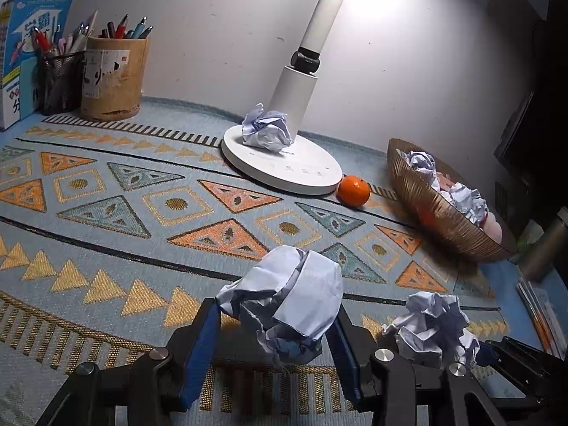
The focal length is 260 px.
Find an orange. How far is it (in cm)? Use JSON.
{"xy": [353, 192], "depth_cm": 28.0}
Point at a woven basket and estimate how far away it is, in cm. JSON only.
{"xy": [435, 214], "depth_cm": 25.1}
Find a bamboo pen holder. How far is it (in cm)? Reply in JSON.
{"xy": [114, 63], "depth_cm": 22.8}
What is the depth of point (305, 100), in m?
0.290
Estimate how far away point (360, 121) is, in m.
0.382
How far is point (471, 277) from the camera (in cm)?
28.2
